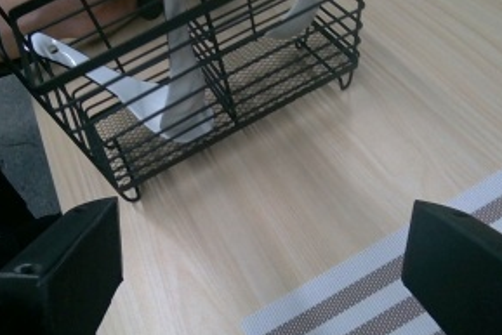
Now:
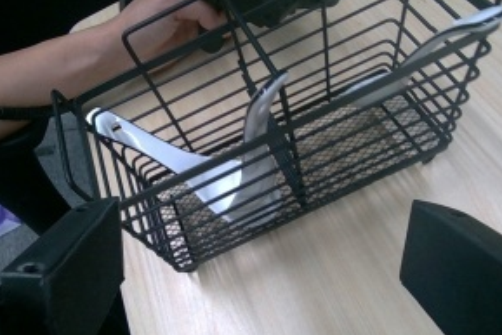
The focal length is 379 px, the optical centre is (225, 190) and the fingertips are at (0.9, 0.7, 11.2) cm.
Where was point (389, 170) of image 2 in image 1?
[307, 90]
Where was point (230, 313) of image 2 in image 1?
[173, 232]
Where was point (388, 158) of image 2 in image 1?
[306, 82]
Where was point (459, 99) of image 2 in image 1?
[358, 25]
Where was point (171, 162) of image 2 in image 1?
[106, 81]
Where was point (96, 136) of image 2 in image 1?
[33, 53]
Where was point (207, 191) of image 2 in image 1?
[142, 108]
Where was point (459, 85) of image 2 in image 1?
[357, 11]
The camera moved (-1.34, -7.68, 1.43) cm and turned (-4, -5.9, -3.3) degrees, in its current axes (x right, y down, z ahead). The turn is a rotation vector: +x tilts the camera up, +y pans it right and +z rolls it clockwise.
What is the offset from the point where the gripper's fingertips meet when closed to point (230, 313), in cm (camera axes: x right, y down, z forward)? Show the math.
In image 1: (173, 232)
Lens distortion: small
Corrected for the turn = (173, 232) rotated by (4, 5.9, 3.3) degrees = (211, 203)
Shift in y = 203 - 313 = -110 px
Pixels from centre = 203 - 190 = 13 px
Depth = (focal length · move down - pixels from centre · move ahead) / shift = (379 · (-7.68) - 13 · 1.43) / (-110) = (-2910.72 - 18.59) / (-110) = -2929.31 / (-110) = 26.6 cm
Right of the camera = (x - centre x) · depth / focal length = (230 - 225) · 26.6 / 379 = 0.4 cm
Down from the camera = (y - centre y) · depth / focal length = (313 - 190) · 26.6 / 379 = 8.6 cm
Offset = (right, down, depth) - fingertips = (0.4, 8.6, 26.6) - (0.9, 0.7, 11.2) = (-0.5, 7.9, 15.4) cm
Between the fingers? no
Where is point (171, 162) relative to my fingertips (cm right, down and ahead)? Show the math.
In image 1: (106, 81)
Lens distortion: small
Corrected for the turn = (106, 81) rotated by (4, 5.9, 3.3) degrees = (153, 49)
Shift in y = 49 - 162 = -113 px
Pixels from centre = 49 - 190 = -141 px
Depth = (focal length · move down - pixels from centre · move ahead) / shift = (379 · (-7.68) - (-141) · 1.43) / (-113) = (-2910.72 - (-201.63)) / (-113) = -2709.09 / (-113) = 24.0 cm
Right of the camera = (x - centre x) · depth / focal length = (171 - 225) · 24.0 / 379 = -3.4 cm
Down from the camera = (y - centre y) · depth / focal length = (162 - 190) · 24.0 / 379 = -1.8 cm
Offset = (right, down, depth) - fingertips = (-3.4, -1.8, 24.0) - (0.9, 0.7, 11.2) = (-4.3, -2.5, 12.8) cm
Between the fingers? no
